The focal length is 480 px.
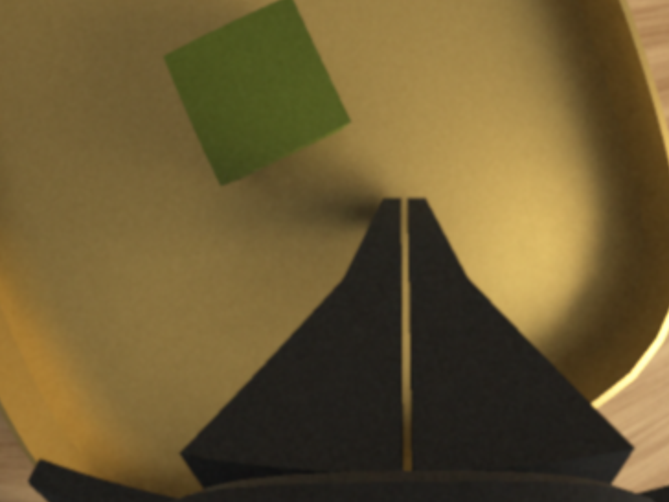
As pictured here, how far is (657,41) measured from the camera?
0.14 meters

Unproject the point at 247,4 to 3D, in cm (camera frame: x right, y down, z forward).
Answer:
(-2.9, -7.4, 13.2)

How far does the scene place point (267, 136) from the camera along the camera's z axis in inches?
4.21

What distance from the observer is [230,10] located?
132 millimetres

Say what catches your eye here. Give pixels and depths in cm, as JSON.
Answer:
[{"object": "tray", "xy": [401, 11], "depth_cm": 13.4}, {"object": "cube", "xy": [256, 91], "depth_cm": 10.5}]

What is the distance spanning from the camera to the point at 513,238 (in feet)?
0.49

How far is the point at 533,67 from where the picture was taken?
0.458 feet

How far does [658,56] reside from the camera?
0.472 ft

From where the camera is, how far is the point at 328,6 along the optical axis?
5.24 inches

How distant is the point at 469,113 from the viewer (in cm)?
14.2

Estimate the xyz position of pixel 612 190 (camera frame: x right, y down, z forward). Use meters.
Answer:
(0.099, -0.018, 0.149)
